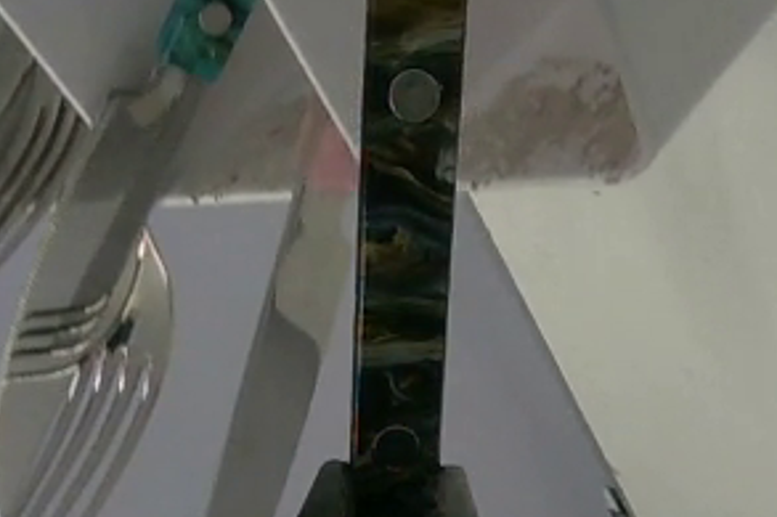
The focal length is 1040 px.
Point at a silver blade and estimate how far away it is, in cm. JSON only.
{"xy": [314, 258], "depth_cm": 19.1}
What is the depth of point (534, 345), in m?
0.508
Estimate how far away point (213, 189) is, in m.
0.205
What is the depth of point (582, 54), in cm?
14.6
